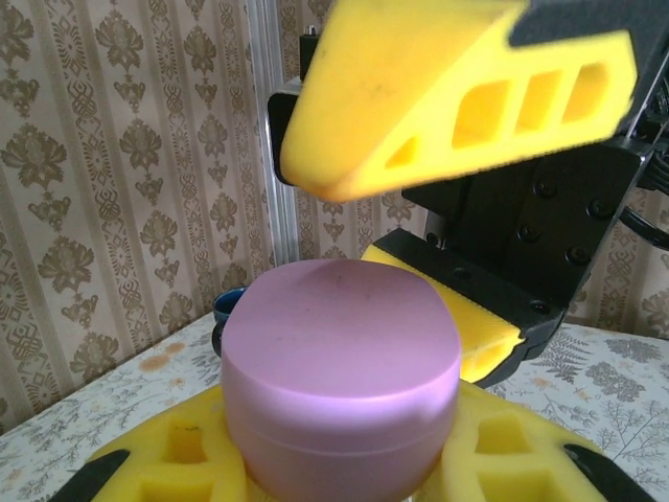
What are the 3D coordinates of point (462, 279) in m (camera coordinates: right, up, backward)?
(0.041, -0.009, -0.133)

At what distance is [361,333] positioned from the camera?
0.061 m

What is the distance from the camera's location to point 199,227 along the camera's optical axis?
0.699 metres

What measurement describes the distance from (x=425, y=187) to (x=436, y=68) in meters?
0.093

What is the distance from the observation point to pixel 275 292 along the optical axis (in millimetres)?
72

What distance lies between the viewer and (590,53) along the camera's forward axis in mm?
63

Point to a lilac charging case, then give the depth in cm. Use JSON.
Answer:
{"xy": [340, 377], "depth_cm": 5.3}

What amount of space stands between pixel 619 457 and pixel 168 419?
18.09 inches

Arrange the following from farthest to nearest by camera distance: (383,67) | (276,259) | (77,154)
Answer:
(276,259), (77,154), (383,67)

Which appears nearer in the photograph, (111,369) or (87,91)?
(87,91)

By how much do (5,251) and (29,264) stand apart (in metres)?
0.029

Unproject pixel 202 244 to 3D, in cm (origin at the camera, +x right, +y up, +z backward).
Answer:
(-23.7, 1.3, -71.0)

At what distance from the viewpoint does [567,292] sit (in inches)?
4.81

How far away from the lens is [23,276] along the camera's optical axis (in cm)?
47.4

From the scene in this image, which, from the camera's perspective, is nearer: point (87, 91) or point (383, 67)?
point (383, 67)

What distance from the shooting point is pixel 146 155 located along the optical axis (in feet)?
1.961

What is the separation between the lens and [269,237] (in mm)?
872

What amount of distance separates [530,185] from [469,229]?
0.028m
